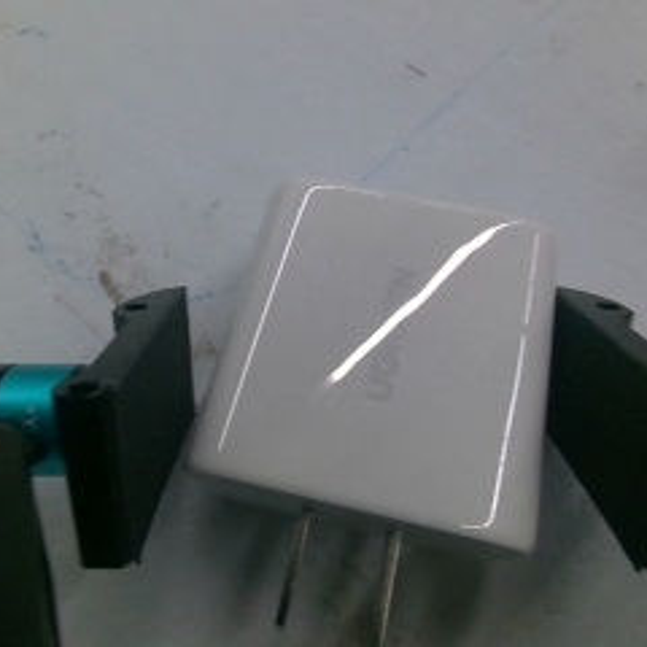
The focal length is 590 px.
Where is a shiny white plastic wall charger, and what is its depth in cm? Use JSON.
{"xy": [370, 419], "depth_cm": 8.0}
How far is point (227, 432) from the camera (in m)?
0.08
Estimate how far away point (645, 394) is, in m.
0.07
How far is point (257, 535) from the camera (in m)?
0.10
